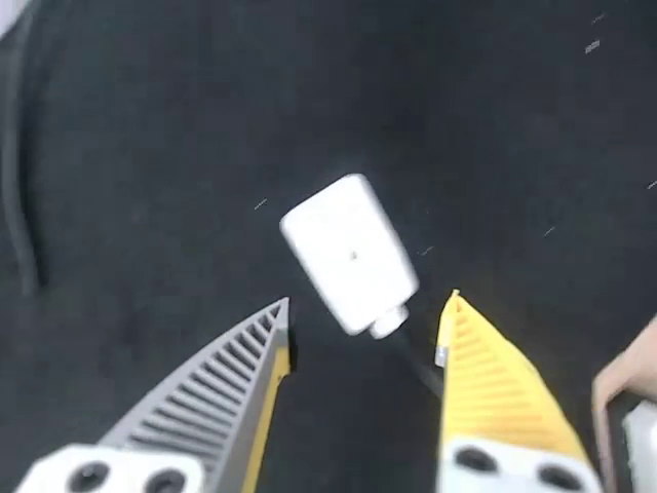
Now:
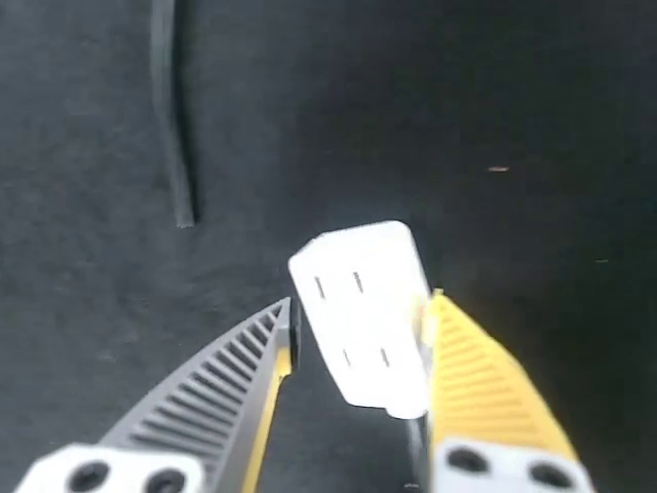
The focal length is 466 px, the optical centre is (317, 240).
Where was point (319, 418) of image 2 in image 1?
hidden
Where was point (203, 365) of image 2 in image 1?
on the gripper
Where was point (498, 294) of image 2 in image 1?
hidden
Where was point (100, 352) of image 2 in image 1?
out of view
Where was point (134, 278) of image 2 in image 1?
out of view
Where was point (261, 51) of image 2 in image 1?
[67, 179]
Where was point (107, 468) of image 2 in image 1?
on the gripper
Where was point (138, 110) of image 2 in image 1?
out of view
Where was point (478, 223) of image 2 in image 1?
[246, 264]
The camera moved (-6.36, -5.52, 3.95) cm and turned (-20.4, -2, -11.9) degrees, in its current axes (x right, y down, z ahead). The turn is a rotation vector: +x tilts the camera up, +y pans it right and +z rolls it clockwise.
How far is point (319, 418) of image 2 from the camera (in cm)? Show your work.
In image 1: hidden, so can't triangulate
Depth ≈ 15.6 cm
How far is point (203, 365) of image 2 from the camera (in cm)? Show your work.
In image 1: it moves with the camera, so can't triangulate
Depth ≈ 10.0 cm
